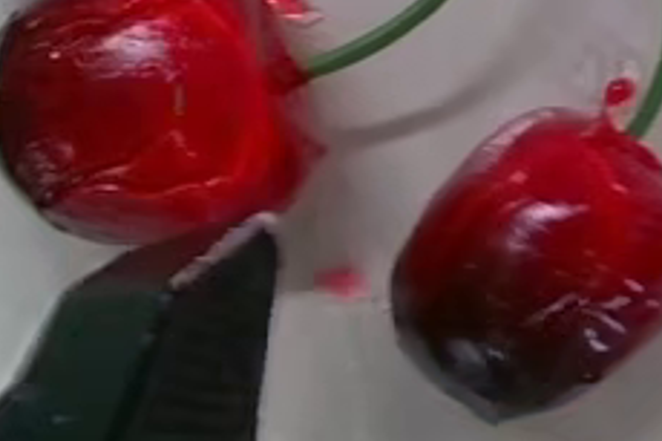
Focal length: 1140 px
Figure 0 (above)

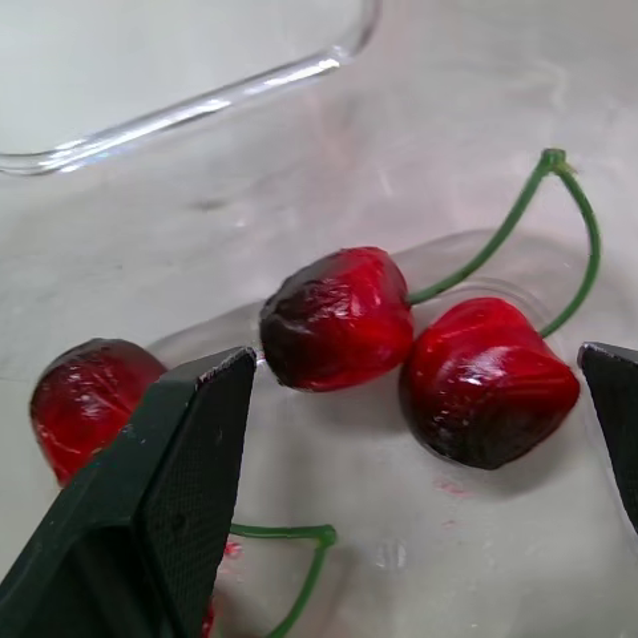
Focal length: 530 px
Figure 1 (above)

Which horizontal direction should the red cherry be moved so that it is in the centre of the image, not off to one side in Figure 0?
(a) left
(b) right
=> (a)
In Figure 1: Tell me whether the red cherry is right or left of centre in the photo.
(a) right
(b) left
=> (a)
